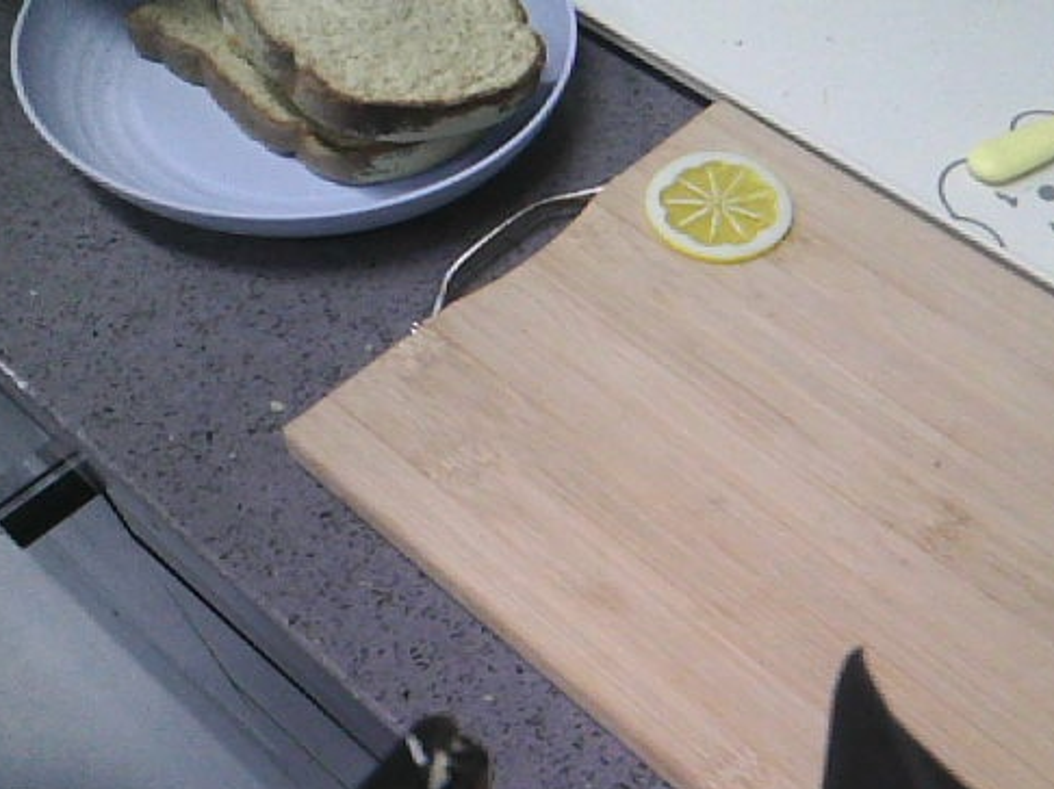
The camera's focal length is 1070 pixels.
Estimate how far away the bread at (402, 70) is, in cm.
40.9
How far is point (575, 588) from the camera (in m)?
0.333
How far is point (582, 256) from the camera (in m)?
0.407
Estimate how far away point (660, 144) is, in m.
0.469
